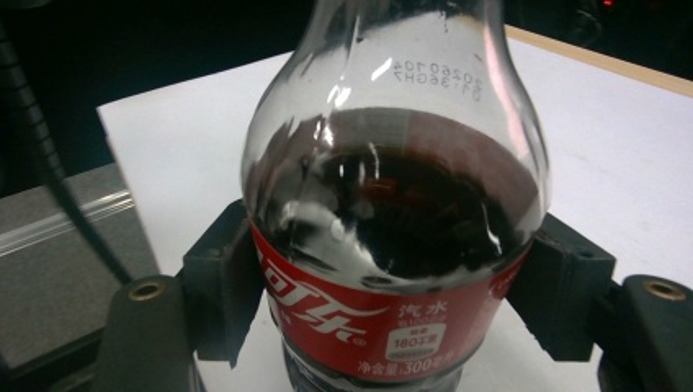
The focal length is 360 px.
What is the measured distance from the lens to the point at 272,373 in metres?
0.177

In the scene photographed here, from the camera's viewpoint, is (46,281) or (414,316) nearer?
(414,316)

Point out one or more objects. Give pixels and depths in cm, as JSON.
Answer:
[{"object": "small cola bottle", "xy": [393, 203], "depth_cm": 6.3}]

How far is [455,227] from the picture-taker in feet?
0.208

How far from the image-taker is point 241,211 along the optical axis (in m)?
0.090

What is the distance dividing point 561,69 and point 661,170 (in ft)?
0.603

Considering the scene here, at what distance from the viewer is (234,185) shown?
0.918 ft

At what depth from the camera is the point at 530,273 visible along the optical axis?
86mm

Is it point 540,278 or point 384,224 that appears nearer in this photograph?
point 384,224

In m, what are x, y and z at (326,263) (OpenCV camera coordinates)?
(-0.003, 0.012, 0.061)

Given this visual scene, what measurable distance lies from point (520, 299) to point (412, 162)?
53 millimetres

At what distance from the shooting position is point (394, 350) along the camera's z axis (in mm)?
70

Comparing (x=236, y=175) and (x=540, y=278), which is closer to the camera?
(x=540, y=278)

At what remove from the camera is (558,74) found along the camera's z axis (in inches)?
15.85

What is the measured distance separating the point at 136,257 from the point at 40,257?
25.3 cm

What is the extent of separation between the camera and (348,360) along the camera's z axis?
7.3 centimetres

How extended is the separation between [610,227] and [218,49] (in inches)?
30.85

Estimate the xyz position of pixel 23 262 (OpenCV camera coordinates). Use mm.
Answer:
(-842, 175, 922)
